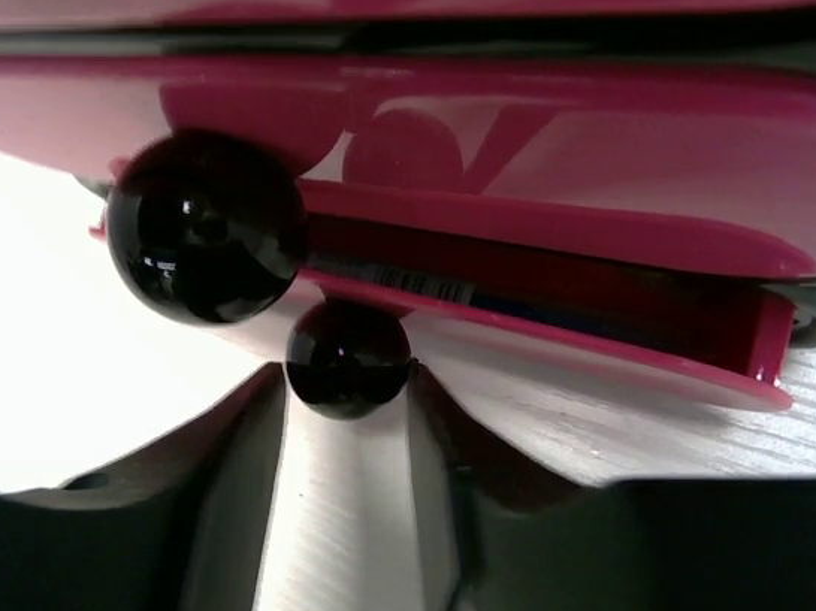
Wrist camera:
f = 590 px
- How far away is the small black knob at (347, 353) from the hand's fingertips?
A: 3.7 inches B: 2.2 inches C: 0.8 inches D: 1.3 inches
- C
